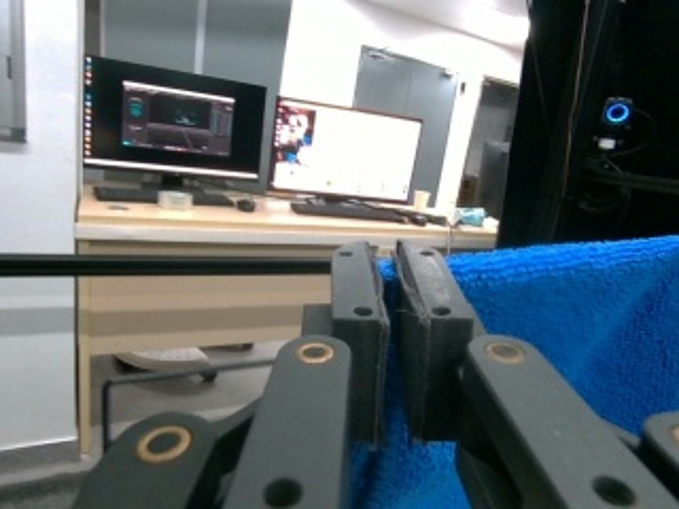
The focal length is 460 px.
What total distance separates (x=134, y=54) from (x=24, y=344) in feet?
3.38

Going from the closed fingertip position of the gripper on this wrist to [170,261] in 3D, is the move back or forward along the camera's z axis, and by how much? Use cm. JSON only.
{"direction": "forward", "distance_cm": 86.9}

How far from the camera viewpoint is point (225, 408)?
1634mm

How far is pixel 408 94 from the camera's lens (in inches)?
186.19

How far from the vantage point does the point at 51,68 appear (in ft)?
3.35

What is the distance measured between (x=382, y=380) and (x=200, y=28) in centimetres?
186.3

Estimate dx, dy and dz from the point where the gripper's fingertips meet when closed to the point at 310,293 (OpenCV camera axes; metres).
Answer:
(-0.106, 0.126, 1.436)

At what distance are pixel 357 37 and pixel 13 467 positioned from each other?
4.12 m

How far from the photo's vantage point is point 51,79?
1.03m

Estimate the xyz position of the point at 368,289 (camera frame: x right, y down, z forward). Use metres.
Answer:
(0.005, 0.007, 0.088)

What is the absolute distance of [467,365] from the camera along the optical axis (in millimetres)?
71

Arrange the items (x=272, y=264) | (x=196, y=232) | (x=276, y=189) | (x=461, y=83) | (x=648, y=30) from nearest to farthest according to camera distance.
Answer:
(x=272, y=264)
(x=196, y=232)
(x=648, y=30)
(x=276, y=189)
(x=461, y=83)

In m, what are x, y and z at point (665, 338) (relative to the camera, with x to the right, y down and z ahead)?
(0.109, 0.028, 0.154)

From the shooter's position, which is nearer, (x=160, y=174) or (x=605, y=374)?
(x=605, y=374)

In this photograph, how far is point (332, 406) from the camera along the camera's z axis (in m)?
0.06

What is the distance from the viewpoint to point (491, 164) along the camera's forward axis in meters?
2.39

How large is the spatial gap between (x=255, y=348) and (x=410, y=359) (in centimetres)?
208.5

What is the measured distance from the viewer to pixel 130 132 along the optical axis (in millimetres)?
1465

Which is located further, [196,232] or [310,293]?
[310,293]

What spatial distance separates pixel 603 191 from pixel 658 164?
16.8 centimetres

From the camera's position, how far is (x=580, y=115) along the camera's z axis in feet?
4.59

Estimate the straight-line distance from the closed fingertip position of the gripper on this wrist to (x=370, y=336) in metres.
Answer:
0.04

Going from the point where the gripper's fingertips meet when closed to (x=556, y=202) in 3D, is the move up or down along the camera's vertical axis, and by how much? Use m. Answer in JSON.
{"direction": "up", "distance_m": 0.172}

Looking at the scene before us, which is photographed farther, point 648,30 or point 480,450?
point 648,30

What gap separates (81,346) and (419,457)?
53.30 inches

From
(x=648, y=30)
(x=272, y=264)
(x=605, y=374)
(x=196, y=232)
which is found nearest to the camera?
(x=605, y=374)

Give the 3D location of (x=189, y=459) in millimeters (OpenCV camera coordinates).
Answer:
(-17, 24, 53)
